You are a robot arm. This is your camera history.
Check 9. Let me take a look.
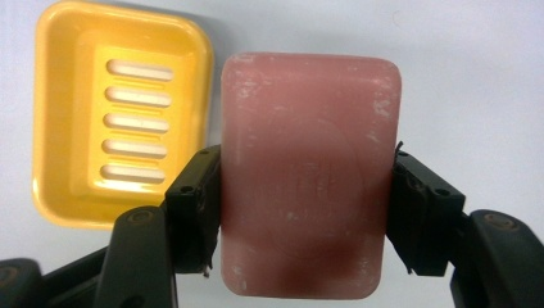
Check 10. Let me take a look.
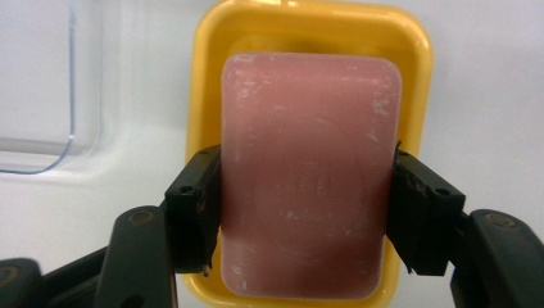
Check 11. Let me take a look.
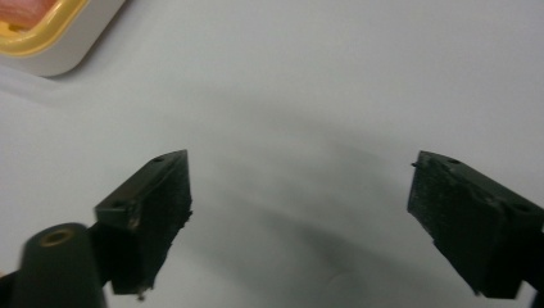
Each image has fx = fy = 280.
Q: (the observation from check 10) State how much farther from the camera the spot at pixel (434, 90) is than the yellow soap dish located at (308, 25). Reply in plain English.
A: The distance from the camera to the spot at pixel (434, 90) minus the distance to the yellow soap dish located at (308, 25) comes out to 1.3 inches.
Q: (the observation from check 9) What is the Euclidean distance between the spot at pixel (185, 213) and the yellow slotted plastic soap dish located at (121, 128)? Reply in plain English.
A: From the spot at pixel (185, 213) to the yellow slotted plastic soap dish located at (121, 128) it is 5.8 inches.
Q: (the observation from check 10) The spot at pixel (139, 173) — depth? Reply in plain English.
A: The depth at the spot at pixel (139, 173) is 6.0 inches.
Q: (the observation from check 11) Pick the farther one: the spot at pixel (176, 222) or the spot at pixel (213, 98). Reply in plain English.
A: In terms of distance to the camera, between the spot at pixel (176, 222) and the spot at pixel (213, 98) the larger belongs to the spot at pixel (213, 98).
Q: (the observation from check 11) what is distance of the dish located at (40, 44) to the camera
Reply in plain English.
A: Looking through the camera, the dish located at (40, 44) is about 6.3 inches away.
